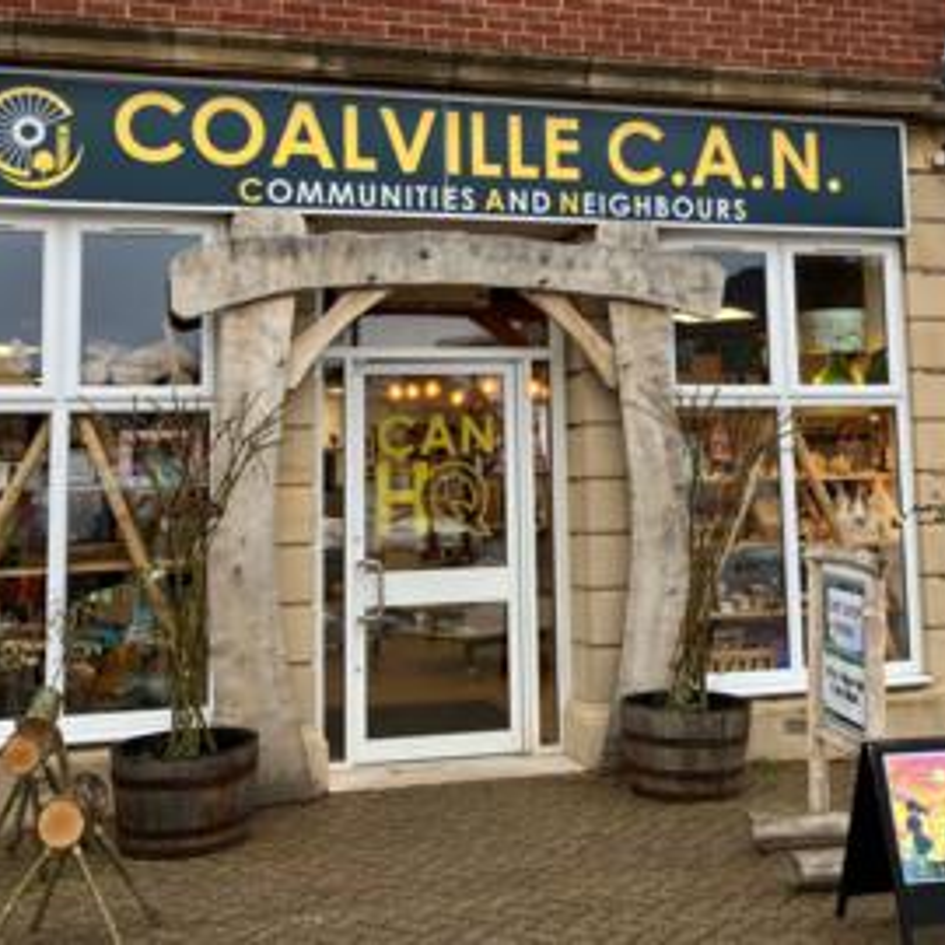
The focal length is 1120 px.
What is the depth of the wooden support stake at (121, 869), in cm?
435.5
